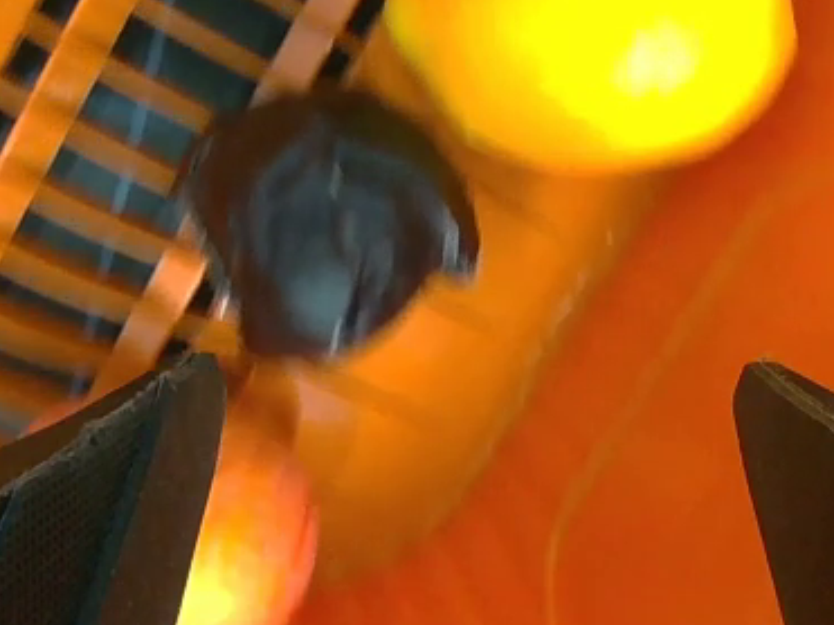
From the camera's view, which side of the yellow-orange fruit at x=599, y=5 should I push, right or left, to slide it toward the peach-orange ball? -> Right
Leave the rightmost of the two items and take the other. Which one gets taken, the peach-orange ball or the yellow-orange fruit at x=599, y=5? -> The peach-orange ball
